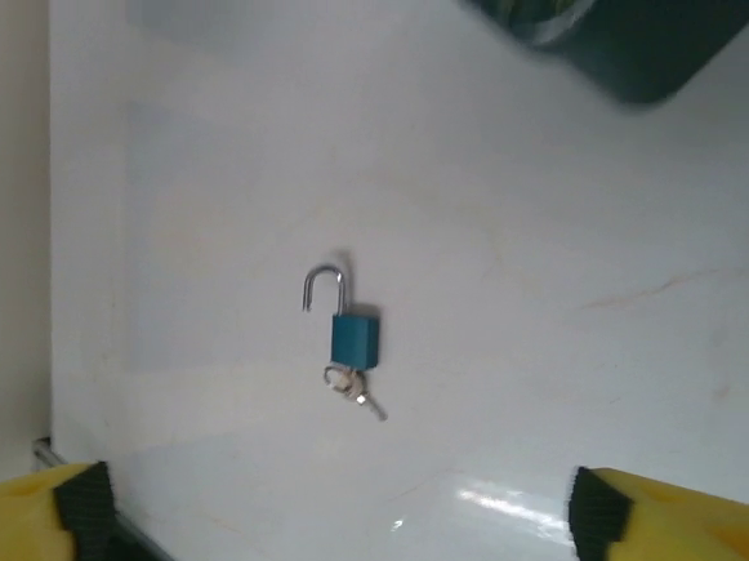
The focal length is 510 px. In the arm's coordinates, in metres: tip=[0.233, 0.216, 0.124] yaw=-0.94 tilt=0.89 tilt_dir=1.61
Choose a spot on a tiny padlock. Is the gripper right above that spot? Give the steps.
Tiny padlock: pixel (355, 334)
Where the gripper would land: (579, 403)
Gap right in the picture ≈ -0.099 m
Gap up in the picture ≈ 0.019 m
Picture right, in the arm's axes = (cos(yaw), sin(yaw)) = (cos(-0.94), sin(-0.94)) = (0.590, -0.808)
Picture up, in the arm's axes = (-sin(yaw), cos(yaw)) = (0.808, 0.590)
Move = gap right * picture right + gap up * picture up = -0.099 * (0.590, -0.808) + 0.019 * (0.808, 0.590) = (-0.043, 0.091) m
New position = tip + move = (0.233, 0.216) + (-0.043, 0.091) = (0.190, 0.307) m
Length of the move = sqrt((-0.043)^2 + 0.091^2) = 0.101 m
Lined up (within 0.02 m)? 0.101 >= 0.02, so no
